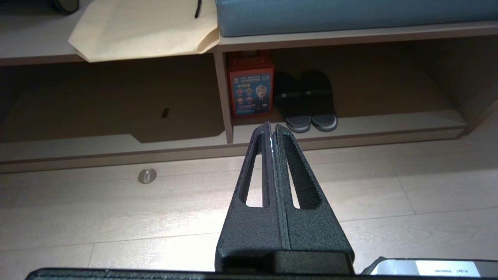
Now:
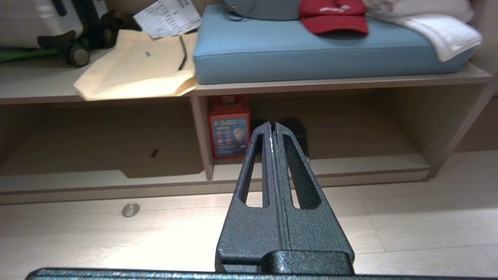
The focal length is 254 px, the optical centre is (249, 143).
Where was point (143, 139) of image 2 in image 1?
[151, 97]
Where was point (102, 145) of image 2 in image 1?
[106, 105]
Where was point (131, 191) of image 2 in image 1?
[146, 157]
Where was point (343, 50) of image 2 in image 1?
out of view
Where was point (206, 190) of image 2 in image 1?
[226, 153]
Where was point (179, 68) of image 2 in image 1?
[195, 15]
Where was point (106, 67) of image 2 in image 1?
[104, 15]
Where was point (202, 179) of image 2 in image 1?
[221, 143]
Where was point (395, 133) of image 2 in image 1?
[429, 86]
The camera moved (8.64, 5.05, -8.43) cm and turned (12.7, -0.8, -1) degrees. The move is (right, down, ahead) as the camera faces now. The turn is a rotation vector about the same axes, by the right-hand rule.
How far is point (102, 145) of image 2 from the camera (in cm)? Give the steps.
Match in image 1: (106, 105)
Lens distortion: small
With the camera's turn undone = (106, 105) rotated by (-12.7, 0.8, 1) degrees = (112, 159)
Disparity in y = 159 - 145 = 14 px
Pixels from centre = 159 - 143 = 16 px
Depth = (focal length · move down - pixels from centre · move ahead) / disparity = (254 · 5.05 - 16 · (-8.43)) / 14 = (1282.7 - (-134.88)) / 14 = 1417.58 / 14 = 101.3 cm
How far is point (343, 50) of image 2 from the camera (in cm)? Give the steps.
Match in image 1: out of view, so can't triangulate
Depth by eye ≈ 63.8 cm
